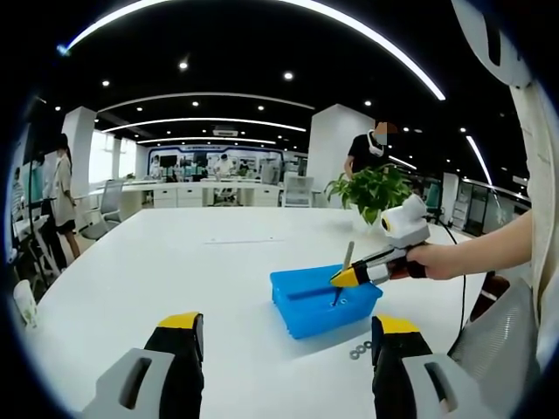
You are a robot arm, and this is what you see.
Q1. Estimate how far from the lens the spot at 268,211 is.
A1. The depth of the spot at 268,211 is 105.8 cm.

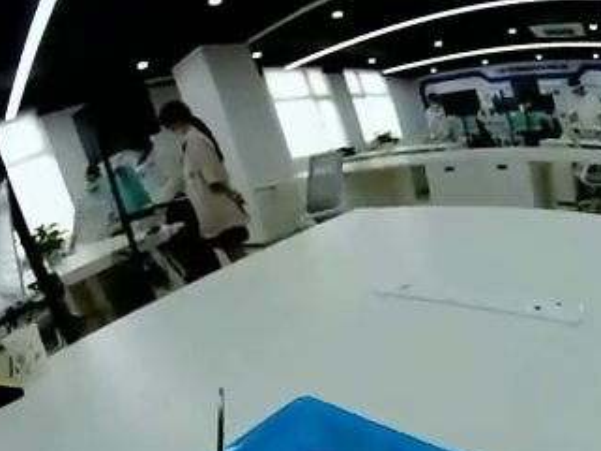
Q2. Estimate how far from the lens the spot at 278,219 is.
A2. The depth of the spot at 278,219 is 385.4 cm.

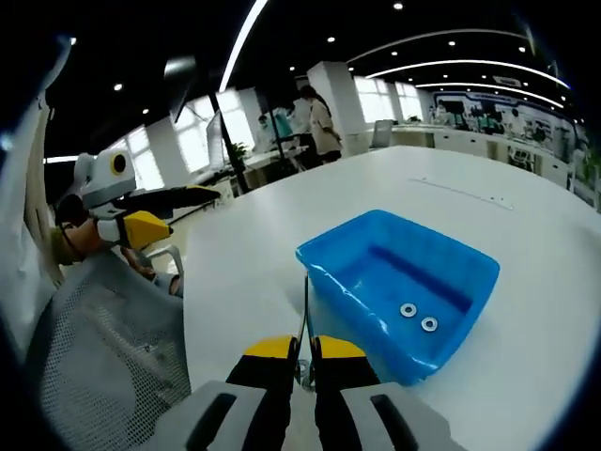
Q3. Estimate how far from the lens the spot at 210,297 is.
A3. The depth of the spot at 210,297 is 24.9 cm.

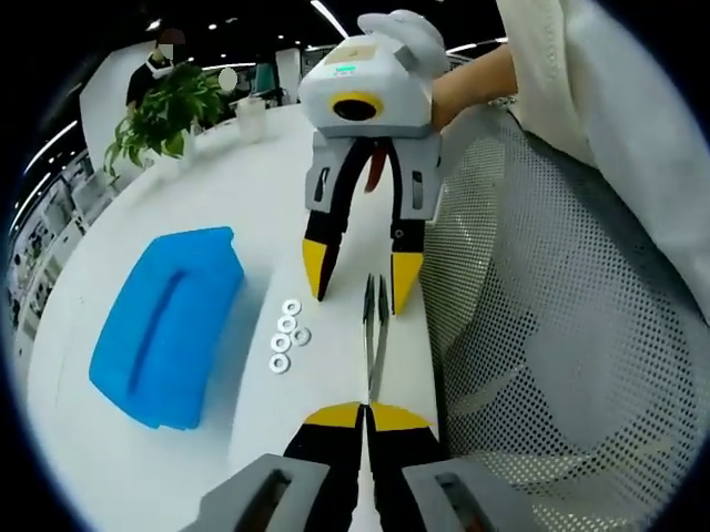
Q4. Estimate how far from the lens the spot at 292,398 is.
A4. The depth of the spot at 292,398 is 14.1 cm.

